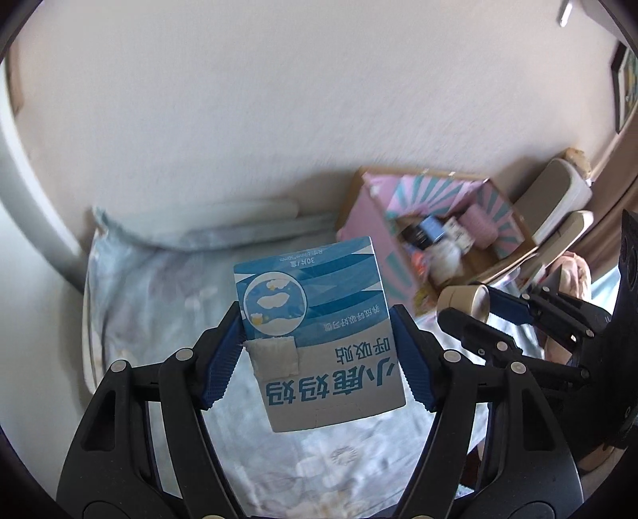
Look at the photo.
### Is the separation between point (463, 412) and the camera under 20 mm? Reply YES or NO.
NO.

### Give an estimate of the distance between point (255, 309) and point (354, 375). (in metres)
Just about 0.055 m.

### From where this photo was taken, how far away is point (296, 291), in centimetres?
It's 11.3 cm away.

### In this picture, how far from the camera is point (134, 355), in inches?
It's roughly 7.4 in from the lens.

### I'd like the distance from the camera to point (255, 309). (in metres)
Point (255, 309) sits about 0.111 m away.

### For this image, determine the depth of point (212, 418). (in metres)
The depth is 0.192 m.

